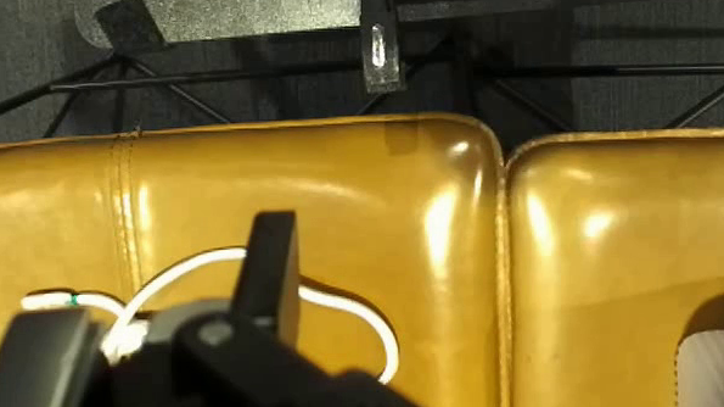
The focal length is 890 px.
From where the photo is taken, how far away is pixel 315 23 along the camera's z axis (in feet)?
1.584

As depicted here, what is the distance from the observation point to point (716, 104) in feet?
3.897

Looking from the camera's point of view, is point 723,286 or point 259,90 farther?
point 259,90

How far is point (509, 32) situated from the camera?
3.898ft

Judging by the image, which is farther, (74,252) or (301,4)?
(74,252)

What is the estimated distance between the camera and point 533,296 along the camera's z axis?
1.683 feet

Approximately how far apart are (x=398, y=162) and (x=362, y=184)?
0.025m

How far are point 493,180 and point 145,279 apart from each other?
0.216 metres

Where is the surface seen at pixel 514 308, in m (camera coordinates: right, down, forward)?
(0.088, 0.060, 0.518)

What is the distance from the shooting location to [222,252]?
0.532 m

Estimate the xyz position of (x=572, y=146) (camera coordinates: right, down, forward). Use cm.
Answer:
(12.5, -3.4, 52.3)

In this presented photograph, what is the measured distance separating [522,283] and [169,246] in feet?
0.686

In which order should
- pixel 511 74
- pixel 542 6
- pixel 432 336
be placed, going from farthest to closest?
pixel 511 74, pixel 432 336, pixel 542 6

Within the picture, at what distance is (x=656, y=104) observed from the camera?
1.197m

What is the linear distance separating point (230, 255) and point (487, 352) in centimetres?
16.0

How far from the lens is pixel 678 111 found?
119.9cm

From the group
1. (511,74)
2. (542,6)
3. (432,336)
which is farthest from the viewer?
(511,74)

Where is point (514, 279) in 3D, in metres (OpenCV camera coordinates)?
(0.088, 0.043, 0.515)

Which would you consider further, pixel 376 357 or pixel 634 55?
pixel 634 55

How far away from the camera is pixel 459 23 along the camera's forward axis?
1195 mm

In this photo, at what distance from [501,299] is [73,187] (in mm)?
263

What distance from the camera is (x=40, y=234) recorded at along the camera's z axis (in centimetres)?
54.3

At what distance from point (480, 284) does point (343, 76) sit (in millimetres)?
734
